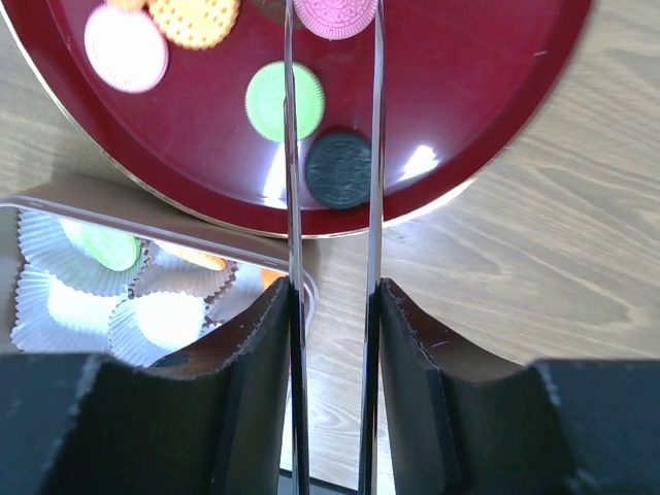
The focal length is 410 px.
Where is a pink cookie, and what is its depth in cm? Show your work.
Position in the image: (125, 43)
Opposite edges: (85, 42), (167, 57)
Apparent size = √((167 - 85)² + (57 - 42)²) = 83 px
Real size ≈ 4.5 cm
Depth = focal length × real size / apparent size = 410 × 4.5 / 83 = 22.2 cm
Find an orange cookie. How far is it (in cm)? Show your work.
Position in the image: (196, 25)
Opposite edges: (157, 24), (233, 24)
Apparent size = 233 - 157 = 76 px
Real size ≈ 4.0 cm
Depth = focal length × real size / apparent size = 410 × 4.0 / 76 = 21.6 cm
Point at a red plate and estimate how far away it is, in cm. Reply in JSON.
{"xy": [472, 64], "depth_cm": 22.4}
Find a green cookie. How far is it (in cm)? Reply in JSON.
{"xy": [116, 250], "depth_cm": 25.2}
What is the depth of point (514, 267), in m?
0.273
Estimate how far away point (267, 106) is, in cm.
22.6
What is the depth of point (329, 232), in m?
0.239
